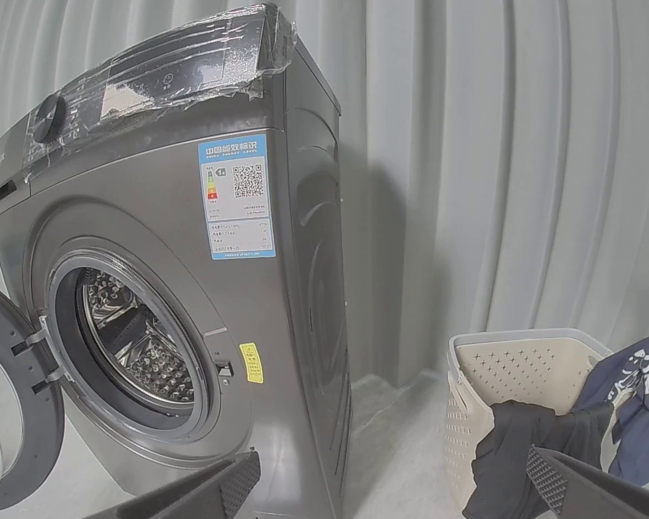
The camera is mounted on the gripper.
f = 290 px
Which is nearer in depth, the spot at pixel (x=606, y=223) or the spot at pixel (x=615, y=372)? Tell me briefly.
The spot at pixel (x=615, y=372) is nearer.

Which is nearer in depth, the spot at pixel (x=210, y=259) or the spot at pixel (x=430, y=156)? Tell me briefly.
The spot at pixel (x=210, y=259) is nearer.

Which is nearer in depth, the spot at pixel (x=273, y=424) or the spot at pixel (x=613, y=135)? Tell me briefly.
The spot at pixel (x=273, y=424) is nearer.

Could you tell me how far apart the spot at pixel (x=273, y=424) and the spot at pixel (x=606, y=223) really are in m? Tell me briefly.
Just about 1.136 metres.

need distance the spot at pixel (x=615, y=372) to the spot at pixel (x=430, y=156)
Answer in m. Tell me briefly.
Straight line: 0.684 metres.

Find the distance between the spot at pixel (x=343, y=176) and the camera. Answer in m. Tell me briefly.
I'd estimate 0.757 metres.

